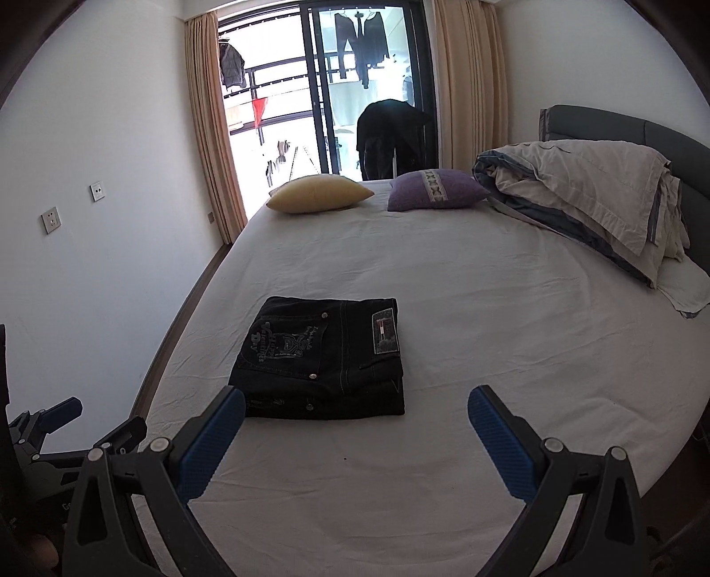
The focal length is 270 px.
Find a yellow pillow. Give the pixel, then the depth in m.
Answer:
(319, 193), 1.008 m

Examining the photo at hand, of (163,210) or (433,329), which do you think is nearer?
(433,329)

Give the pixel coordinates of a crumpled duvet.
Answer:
(585,200)

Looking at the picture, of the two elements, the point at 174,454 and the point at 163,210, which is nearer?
the point at 174,454

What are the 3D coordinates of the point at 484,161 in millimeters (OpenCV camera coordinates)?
(552, -612, 949)

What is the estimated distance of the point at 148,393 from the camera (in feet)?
3.814

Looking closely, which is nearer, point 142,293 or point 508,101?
point 142,293

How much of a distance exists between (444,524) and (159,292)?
6.241 feet

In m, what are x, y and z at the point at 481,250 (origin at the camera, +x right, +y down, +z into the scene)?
(0.361, -0.154, 0.708)

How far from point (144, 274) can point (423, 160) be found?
2.287 metres

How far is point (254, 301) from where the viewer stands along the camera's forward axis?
22.88 inches

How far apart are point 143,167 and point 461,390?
1942 millimetres

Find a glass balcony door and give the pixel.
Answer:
(337, 97)

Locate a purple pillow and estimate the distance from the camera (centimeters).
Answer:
[436, 188], 97.5 centimeters

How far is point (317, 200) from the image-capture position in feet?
3.321

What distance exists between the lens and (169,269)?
1584mm

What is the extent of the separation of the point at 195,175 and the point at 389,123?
166.5cm

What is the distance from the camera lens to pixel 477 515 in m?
0.214

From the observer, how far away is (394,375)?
0.334m

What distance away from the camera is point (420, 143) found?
1.969m

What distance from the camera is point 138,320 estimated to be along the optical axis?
48.59 inches

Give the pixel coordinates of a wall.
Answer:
(97, 222)
